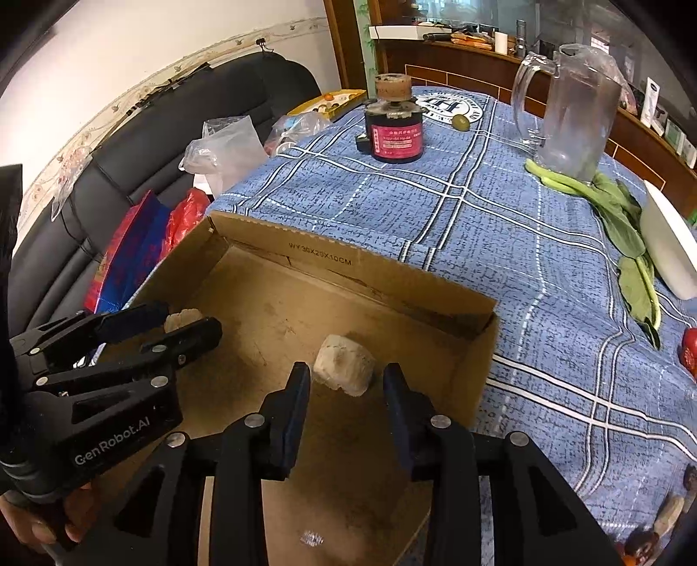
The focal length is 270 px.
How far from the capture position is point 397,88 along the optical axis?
0.17 meters

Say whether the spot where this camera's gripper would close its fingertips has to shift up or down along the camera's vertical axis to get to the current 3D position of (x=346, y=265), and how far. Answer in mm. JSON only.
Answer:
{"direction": "up", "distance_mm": 55}

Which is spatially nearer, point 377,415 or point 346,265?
point 377,415

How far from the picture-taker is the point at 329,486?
10.9 centimetres

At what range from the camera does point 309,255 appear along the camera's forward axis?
15.5cm

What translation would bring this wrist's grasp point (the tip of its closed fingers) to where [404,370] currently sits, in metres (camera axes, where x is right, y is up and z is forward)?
(0.030, 0.000, 0.006)

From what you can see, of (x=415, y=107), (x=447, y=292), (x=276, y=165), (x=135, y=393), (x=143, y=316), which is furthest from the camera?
(x=276, y=165)

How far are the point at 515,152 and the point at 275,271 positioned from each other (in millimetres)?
299

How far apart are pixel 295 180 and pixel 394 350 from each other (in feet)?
0.60

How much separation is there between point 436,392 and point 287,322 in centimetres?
9.5

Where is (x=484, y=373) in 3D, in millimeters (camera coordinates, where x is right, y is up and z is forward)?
(57, -30, 96)

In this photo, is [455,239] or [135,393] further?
[455,239]

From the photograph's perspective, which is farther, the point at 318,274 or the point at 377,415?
the point at 318,274

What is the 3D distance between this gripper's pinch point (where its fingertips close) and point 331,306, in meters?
0.05

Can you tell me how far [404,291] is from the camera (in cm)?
13.4

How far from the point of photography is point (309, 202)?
216 mm

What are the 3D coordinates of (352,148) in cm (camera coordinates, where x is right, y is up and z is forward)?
(0.8, 16.4, 25.6)

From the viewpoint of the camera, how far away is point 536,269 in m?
0.15

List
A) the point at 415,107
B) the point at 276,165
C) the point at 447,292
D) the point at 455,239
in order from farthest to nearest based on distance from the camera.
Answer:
the point at 276,165, the point at 415,107, the point at 455,239, the point at 447,292

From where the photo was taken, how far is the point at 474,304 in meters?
0.11

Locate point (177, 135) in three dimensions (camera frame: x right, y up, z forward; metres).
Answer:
(-0.566, 0.559, 0.647)

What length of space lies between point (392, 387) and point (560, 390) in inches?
4.36

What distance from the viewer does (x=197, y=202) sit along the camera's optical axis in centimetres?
52.5

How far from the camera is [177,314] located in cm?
14.3

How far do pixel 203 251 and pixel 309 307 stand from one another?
0.330ft

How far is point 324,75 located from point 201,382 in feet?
4.63

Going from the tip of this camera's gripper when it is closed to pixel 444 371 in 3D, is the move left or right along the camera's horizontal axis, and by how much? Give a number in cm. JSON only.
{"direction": "right", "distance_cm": 5.2}
